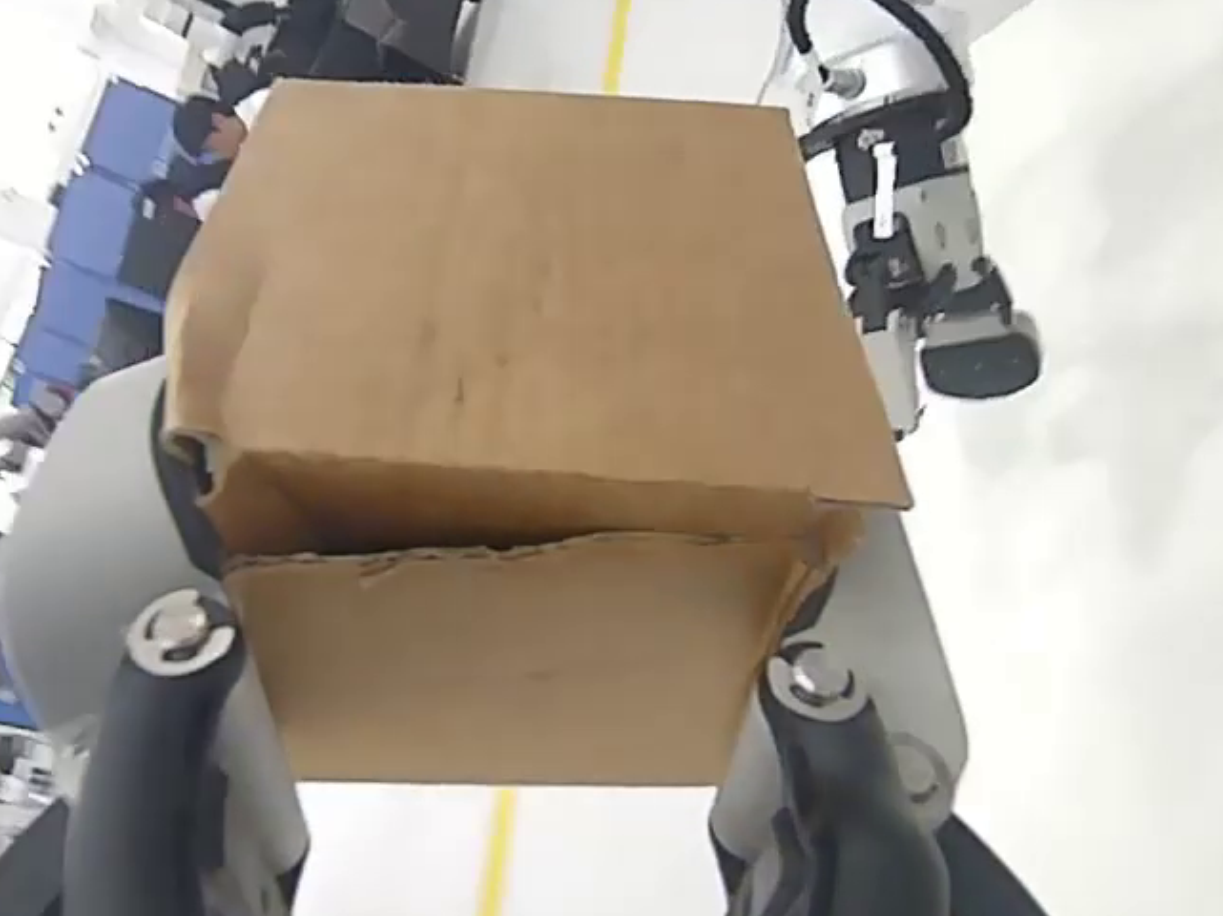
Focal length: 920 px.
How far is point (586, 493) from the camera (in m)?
0.096
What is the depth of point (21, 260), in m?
6.731
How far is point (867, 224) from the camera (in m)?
0.407
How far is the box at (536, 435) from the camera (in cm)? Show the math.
Actual size ≈ 7.8 cm
Endpoints: (170, 428), (891, 442)
Size in the image = √((891 − 170)² + (442 − 428)²) = 721 px
Distance from the camera = focal length × actual size ÷ size in the image = 920 × 7.8 ÷ 721 = 10.0 cm
